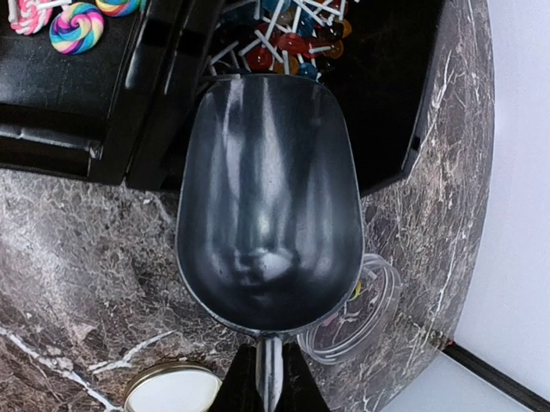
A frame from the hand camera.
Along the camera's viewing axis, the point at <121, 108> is 7.6 cm out.
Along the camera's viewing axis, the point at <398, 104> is 13.1 cm out.
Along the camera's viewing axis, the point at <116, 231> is 14.8 cm out.
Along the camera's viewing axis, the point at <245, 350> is 8.5 cm out.
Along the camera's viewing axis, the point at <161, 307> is 17.5 cm out.
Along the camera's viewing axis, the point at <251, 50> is 14.1 cm out.
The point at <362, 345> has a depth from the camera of 32.4 cm.
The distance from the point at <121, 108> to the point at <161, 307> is 13.9 cm.
